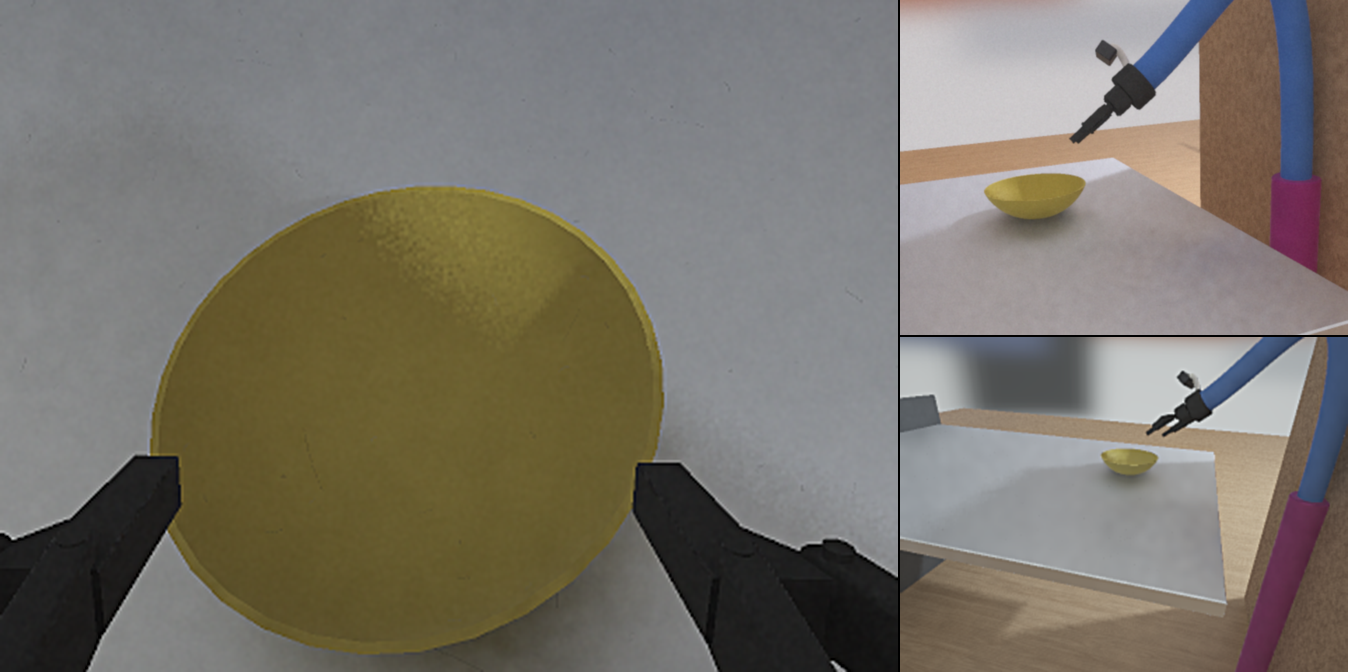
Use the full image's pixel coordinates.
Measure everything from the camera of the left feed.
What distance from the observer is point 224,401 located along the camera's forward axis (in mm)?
272

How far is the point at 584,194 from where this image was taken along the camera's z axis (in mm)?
335

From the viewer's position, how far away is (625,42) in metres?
0.392

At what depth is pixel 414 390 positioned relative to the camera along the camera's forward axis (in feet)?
0.943

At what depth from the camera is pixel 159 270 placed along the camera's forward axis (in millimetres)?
352

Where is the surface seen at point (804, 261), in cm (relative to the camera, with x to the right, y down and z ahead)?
(14.4, -3.1, 29.7)

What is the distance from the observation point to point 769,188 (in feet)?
1.052

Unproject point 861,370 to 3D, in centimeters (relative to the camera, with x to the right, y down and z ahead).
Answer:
(14.9, 1.2, 26.9)

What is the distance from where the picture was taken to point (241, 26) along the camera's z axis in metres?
0.466

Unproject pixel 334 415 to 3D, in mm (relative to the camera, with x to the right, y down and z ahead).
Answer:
(-46, 31, 287)

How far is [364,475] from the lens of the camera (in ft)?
0.889

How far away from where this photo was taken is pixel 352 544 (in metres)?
0.254
